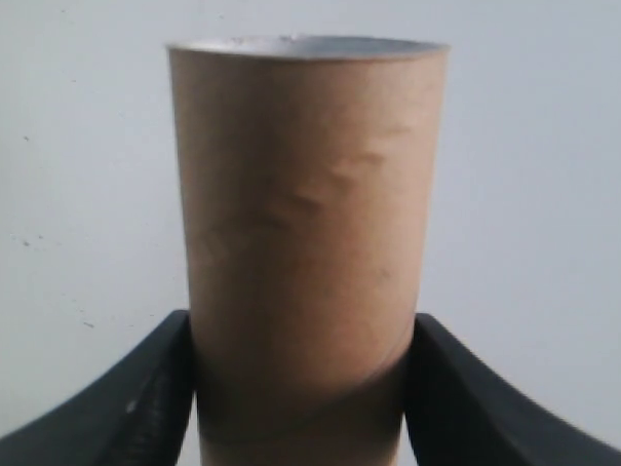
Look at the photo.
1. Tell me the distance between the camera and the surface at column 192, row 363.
11.0 centimeters or so.
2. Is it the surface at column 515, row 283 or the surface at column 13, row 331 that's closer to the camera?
Closer: the surface at column 515, row 283
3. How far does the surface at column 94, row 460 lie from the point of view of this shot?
Its depth is about 6.2 centimeters.
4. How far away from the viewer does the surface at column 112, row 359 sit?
Its depth is about 62.9 centimeters.
